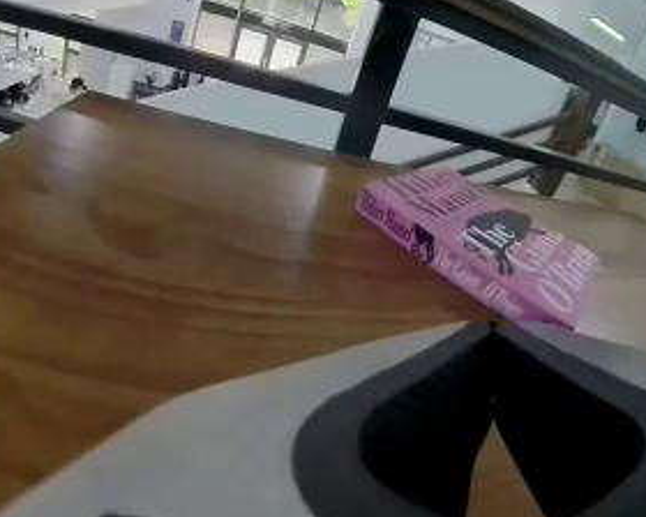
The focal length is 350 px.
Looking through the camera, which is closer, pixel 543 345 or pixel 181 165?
pixel 543 345

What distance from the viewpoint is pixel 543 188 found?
2.153 meters

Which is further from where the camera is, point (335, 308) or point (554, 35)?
point (554, 35)

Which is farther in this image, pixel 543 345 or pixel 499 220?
pixel 499 220

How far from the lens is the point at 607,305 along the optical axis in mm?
301

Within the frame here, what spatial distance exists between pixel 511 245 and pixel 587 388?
0.288 meters

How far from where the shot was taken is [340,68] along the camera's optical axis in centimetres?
172.3

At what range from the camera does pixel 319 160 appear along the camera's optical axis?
0.450 metres

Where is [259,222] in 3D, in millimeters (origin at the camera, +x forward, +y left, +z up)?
(327, 55, 30)

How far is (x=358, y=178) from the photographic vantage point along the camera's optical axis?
17.02 inches

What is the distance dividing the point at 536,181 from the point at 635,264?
2189 mm

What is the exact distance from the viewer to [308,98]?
0.503 meters

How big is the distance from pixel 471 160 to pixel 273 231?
2082 mm

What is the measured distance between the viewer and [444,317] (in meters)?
0.272

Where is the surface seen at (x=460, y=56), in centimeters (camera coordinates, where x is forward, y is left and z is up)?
(170.2, -73.0, 117.5)

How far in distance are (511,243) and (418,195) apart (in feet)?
0.365

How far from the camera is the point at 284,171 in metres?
0.405

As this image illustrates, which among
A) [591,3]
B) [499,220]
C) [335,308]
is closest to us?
[335,308]

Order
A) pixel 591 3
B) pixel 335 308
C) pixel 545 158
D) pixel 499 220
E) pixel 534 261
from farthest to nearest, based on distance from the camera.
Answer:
pixel 591 3
pixel 545 158
pixel 499 220
pixel 534 261
pixel 335 308

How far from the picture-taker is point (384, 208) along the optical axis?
341 millimetres

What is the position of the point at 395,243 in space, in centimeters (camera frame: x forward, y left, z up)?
(33.9, -6.8, 1.3)

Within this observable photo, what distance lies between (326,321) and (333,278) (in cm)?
4.5

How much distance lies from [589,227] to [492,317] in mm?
342
